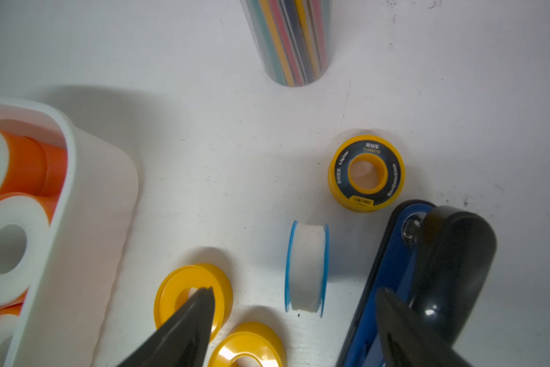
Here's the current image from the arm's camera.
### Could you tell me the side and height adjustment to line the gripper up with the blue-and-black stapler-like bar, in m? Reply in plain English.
Translate 0.055 m right and 0.058 m down.

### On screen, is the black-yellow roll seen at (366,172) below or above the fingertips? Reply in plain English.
The black-yellow roll seen at (366,172) appears above the fingertips in the frame.

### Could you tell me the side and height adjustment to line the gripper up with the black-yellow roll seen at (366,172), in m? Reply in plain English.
Translate 0.061 m right and 0.019 m up.

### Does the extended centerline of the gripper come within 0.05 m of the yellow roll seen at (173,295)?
no

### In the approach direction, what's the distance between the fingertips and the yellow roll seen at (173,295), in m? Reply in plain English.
About 0.041 m.

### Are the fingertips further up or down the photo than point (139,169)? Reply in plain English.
In the photo, the fingertips appear further down.

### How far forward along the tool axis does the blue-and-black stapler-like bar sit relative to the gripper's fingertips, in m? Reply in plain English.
Estimated 0.028 m.

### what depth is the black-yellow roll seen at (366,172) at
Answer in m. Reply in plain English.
Close to 0.168 m.

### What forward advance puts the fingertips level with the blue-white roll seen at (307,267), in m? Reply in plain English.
Estimated 0.022 m.

